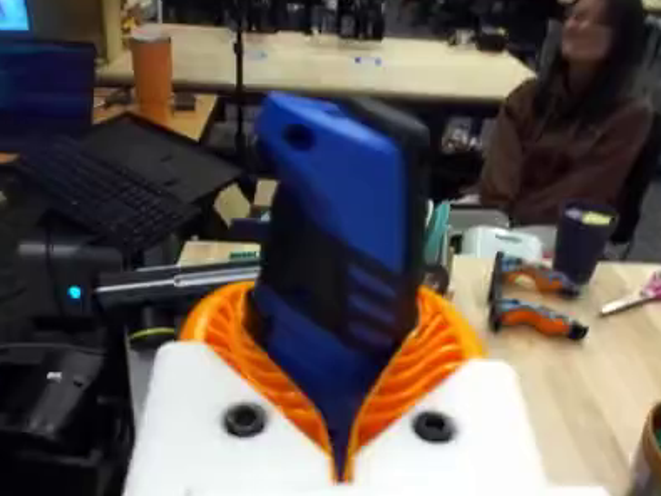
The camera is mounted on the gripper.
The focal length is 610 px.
the spot at pixel (144, 227) depth (from camera): 0.94 metres
the spot at pixel (322, 54) / the spot at pixel (144, 227) distance: 1.64 metres
estimated 3D distance, the spot at pixel (133, 128) to the spot at pixel (322, 17): 2.08 metres
the spot at pixel (322, 54) or the spot at pixel (133, 128) in front: the spot at pixel (133, 128)
Euclidean the spot at pixel (442, 57)–the spot at pixel (218, 57): 0.93 metres
